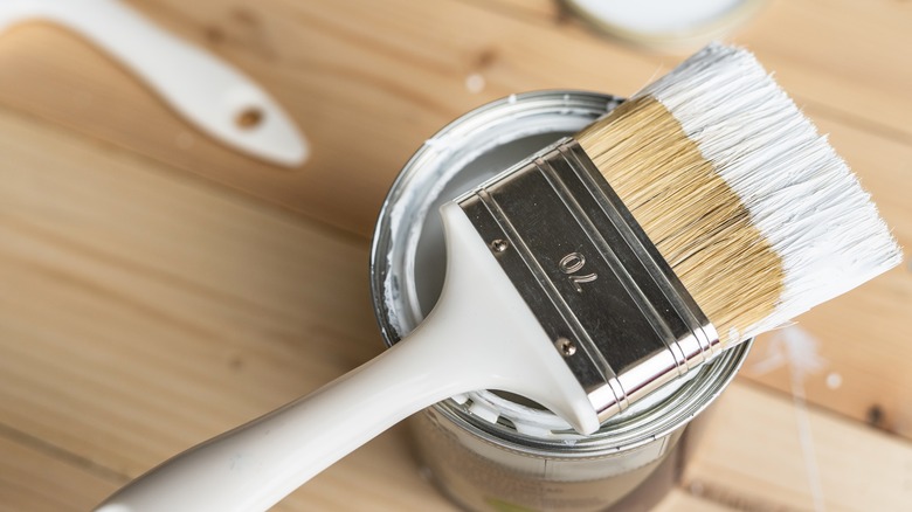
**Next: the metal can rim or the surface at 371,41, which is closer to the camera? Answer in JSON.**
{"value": "metal can rim"}

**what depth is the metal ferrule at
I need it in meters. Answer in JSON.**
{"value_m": 0.39}

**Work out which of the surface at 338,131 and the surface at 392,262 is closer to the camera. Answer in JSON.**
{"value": "surface at 392,262"}

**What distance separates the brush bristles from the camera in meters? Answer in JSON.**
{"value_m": 0.40}

